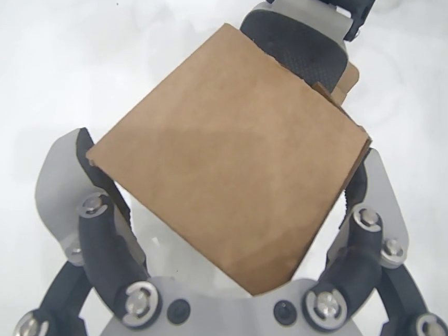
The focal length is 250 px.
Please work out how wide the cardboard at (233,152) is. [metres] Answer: 0.082 metres
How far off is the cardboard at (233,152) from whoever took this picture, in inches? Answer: 3.8 inches
